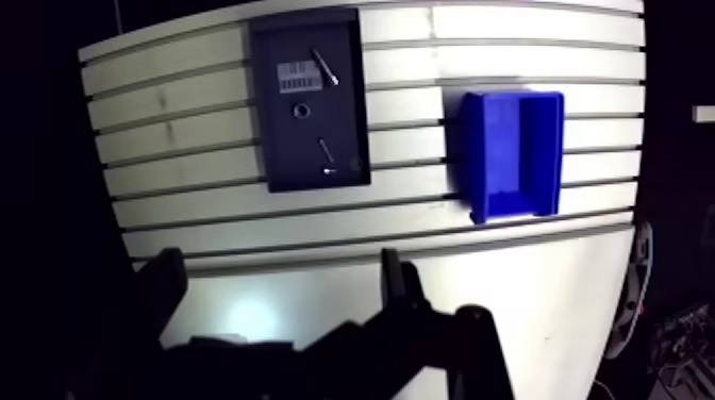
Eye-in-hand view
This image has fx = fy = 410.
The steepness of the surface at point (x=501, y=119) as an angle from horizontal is 1 deg.
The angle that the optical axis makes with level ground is 71 deg.
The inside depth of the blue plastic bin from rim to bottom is 70 mm.
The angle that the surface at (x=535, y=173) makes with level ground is 80 deg.
